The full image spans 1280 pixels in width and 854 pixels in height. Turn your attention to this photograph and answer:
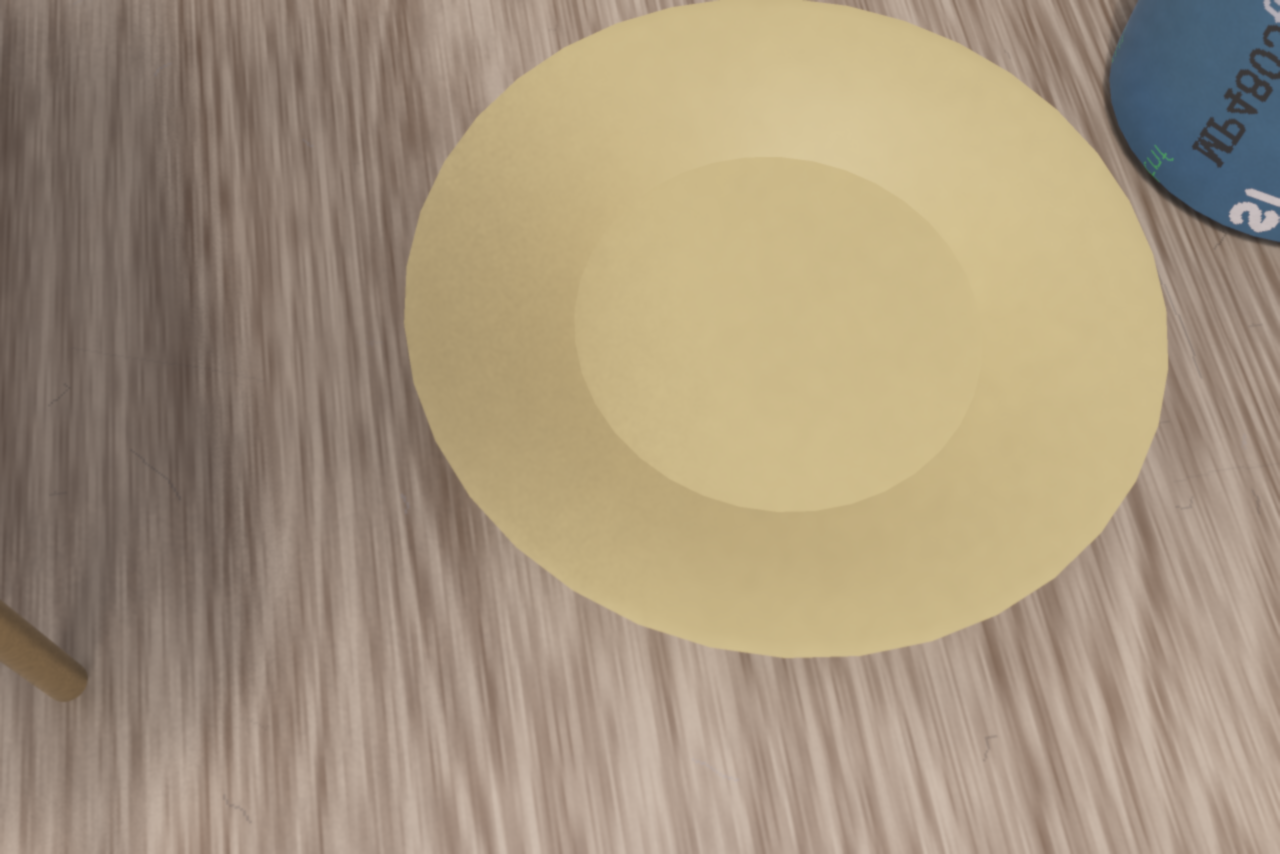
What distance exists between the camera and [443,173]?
28.9cm

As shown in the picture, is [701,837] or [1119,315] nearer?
[701,837]

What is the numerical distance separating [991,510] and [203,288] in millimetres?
172

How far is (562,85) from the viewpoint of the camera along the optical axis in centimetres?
30.2

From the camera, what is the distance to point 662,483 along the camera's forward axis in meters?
0.273

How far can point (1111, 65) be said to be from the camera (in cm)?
32.2

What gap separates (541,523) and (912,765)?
0.083 metres

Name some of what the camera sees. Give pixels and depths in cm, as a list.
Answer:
- plate (786, 328): 29.1 cm

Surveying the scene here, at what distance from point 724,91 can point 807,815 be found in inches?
6.27

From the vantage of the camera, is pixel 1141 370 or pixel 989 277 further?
pixel 989 277

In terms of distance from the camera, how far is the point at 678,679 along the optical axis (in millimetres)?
261

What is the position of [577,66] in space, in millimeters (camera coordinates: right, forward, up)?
(-14, 303, 80)

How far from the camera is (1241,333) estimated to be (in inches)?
11.73

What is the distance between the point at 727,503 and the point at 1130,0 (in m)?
0.173

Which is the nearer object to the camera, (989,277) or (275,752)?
(275,752)

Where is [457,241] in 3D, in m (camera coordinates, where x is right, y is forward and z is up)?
(-0.038, 0.284, 0.039)

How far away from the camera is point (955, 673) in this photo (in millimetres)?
263

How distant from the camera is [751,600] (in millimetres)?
253
